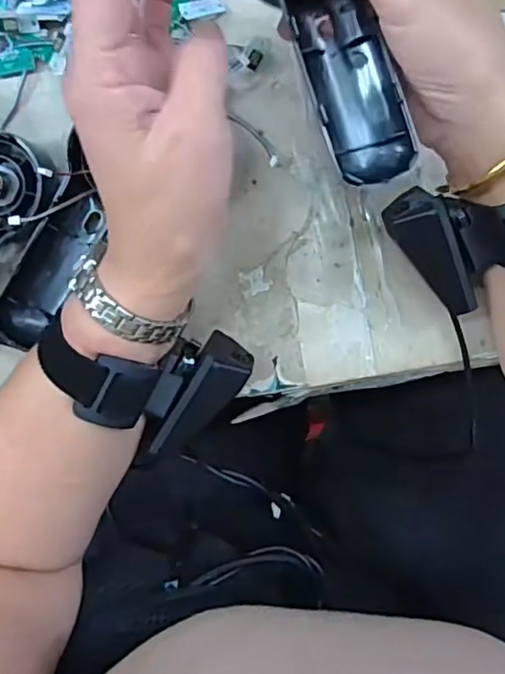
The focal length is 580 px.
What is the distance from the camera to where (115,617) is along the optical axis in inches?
14.14

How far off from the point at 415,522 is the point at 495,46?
1.116ft

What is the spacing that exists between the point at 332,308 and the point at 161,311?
0.12 meters

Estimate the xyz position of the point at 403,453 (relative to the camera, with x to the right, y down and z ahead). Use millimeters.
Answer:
(119, 87, 459)

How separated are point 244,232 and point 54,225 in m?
0.11

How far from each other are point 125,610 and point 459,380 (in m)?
0.27

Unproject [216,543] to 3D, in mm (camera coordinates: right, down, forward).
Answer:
(-22, 135, 423)

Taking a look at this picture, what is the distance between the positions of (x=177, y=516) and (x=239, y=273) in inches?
7.41

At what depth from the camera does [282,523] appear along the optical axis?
0.45 m

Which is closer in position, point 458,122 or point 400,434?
point 458,122

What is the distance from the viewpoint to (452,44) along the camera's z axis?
0.722ft

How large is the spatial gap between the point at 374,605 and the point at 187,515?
148 millimetres

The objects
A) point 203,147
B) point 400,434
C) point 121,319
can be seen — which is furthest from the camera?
point 400,434

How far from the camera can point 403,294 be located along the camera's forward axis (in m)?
0.34

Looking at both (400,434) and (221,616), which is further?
(400,434)

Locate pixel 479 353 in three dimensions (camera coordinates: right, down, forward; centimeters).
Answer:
(13.9, 0.9, 34.6)

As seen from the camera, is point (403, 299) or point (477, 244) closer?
point (477, 244)

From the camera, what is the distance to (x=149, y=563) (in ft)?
1.33

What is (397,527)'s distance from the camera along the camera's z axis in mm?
451

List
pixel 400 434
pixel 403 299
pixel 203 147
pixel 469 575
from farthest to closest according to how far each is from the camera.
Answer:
pixel 400 434, pixel 469 575, pixel 403 299, pixel 203 147

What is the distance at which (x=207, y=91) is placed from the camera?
0.22 metres

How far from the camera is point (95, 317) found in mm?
266

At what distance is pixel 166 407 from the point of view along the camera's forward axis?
31.4 centimetres
